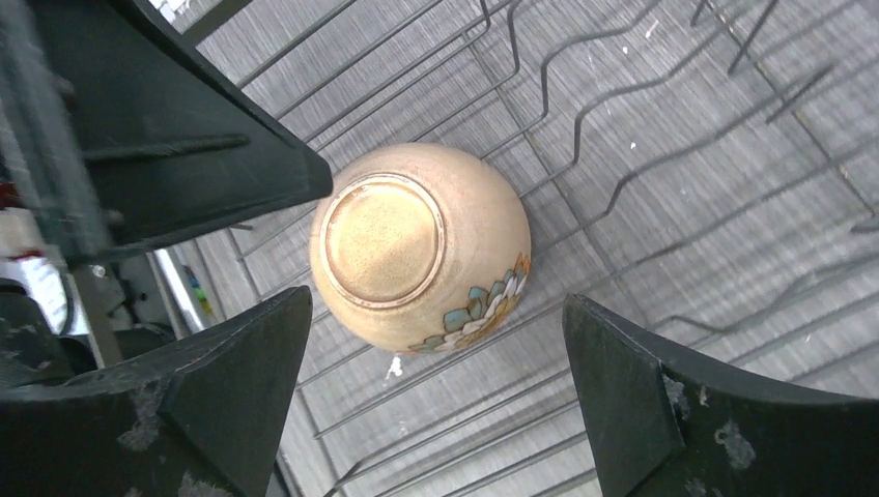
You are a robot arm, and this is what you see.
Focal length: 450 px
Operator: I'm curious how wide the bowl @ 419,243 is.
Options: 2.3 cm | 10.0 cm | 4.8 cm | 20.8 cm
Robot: 10.0 cm
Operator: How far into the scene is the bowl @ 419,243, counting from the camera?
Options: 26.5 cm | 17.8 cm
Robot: 17.8 cm
